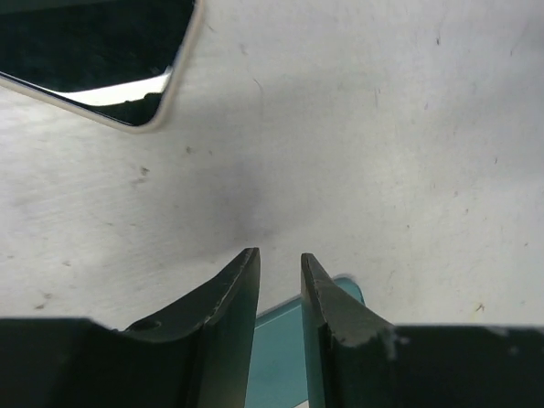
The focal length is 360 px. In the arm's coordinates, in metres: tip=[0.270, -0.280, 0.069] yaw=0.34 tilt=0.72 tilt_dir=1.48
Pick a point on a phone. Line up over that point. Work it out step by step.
Phone: pixel (102, 56)
Spot straight below the gripper: (249, 224)
Offset right in the image: about -0.064 m
Offset up in the image: about 0.082 m
Image right, in the arm's axes = (cos(yaw), sin(yaw)) = (cos(0.34), sin(0.34)) = (0.943, 0.333)
Image up, in the arm's axes = (-sin(yaw), cos(yaw)) = (-0.333, 0.943)
Move = offset right * image right + offset up * image up = -0.064 * (0.943, 0.333) + 0.082 * (-0.333, 0.943) = (-0.088, 0.056) m
New position = tip + move = (0.270, -0.280) + (-0.088, 0.056) = (0.182, -0.224) m
Distance to move = sqrt((-0.088)^2 + 0.056^2) = 0.104 m
Lined up before moving (within 0.02 m)? 0.104 >= 0.02, so no
